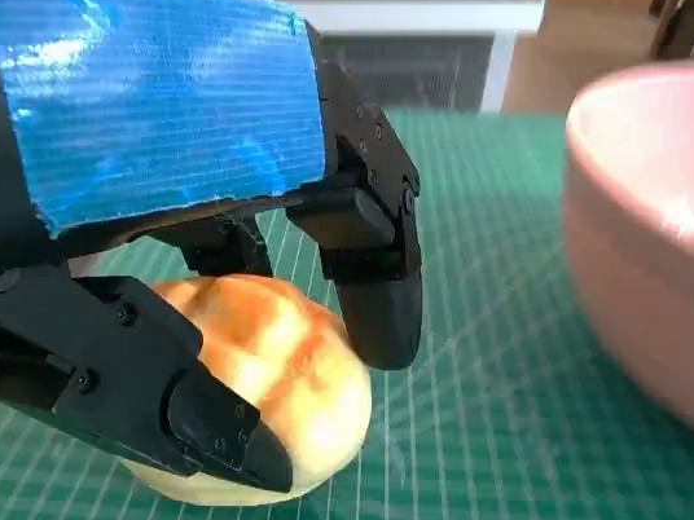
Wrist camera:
<question>Looking at this photo, what's the depth of pixel (544, 477)?</question>
<answer>Its depth is about 18 centimeters.</answer>
<question>Looking at this photo, what's the depth of pixel (509, 149)?</question>
<answer>Its depth is about 39 centimeters.</answer>
<question>Looking at this photo, what's the depth of pixel (436, 133)?</question>
<answer>Its depth is about 41 centimeters.</answer>
<question>Looking at this photo, what's the depth of pixel (566, 208)?</question>
<answer>Its depth is about 18 centimeters.</answer>
<question>Looking at this photo, what's the depth of pixel (604, 92)?</question>
<answer>Its depth is about 21 centimeters.</answer>
<question>Looking at this photo, what's the depth of pixel (308, 276)?</question>
<answer>Its depth is about 26 centimeters.</answer>
<question>Compute the norm of the vector from pixel (436, 133) to pixel (566, 208).</question>
<answer>Looks like 24 centimeters.</answer>
<question>Can you measure pixel (544, 477) to pixel (395, 113)?</question>
<answer>Best guess: 33 centimeters.</answer>
